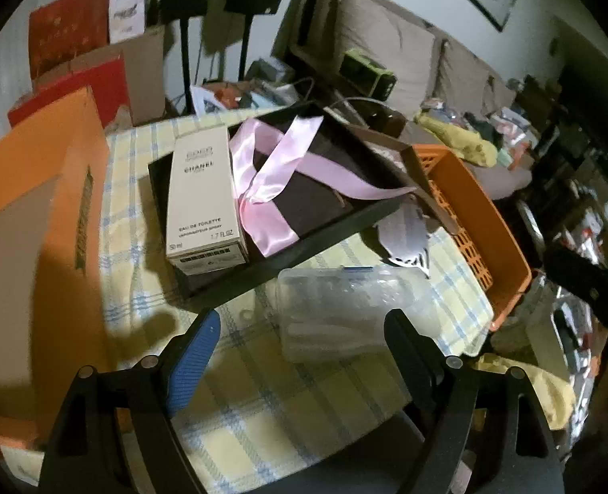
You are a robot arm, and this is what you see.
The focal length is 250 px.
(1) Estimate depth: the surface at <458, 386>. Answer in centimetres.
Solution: 5.8 centimeters
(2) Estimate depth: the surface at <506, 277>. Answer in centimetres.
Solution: 37.7 centimeters
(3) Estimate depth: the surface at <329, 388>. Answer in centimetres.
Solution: 15.0 centimeters
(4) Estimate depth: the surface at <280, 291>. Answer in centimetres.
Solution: 18.4 centimeters
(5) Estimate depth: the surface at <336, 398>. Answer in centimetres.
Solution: 14.7 centimeters
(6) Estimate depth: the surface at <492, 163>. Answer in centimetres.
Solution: 85.1 centimeters
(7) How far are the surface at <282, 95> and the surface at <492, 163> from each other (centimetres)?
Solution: 96.4 centimeters
